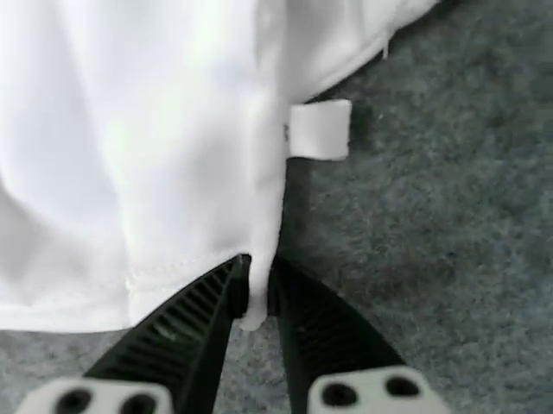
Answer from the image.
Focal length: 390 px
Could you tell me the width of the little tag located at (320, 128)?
0.017 metres
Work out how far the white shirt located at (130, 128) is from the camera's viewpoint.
0.113 metres
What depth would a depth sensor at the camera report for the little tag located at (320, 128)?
0.111 metres
